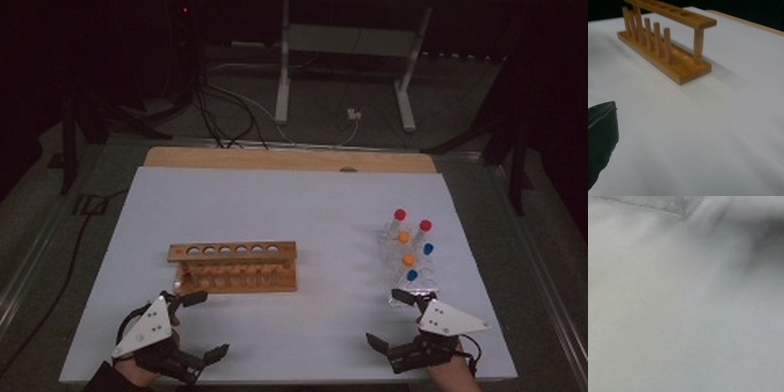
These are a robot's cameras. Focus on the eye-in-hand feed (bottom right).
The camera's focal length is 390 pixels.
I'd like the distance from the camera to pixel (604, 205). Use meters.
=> 0.433 m
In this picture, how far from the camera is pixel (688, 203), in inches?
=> 17.2 in
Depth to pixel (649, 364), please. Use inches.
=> 9.4 in
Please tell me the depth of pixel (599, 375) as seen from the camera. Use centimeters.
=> 22.5 cm
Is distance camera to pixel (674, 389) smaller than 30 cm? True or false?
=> true
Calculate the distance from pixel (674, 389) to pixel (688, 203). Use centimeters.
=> 26.1 cm
